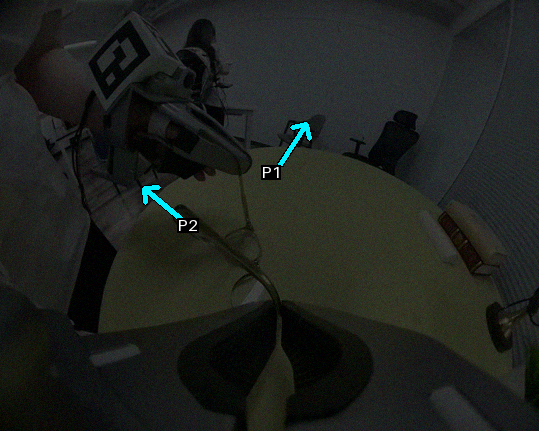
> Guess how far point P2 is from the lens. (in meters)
Somewhere near 1.50 m.
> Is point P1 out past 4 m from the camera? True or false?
false
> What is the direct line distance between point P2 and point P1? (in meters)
Somewhere around 2.13 m.
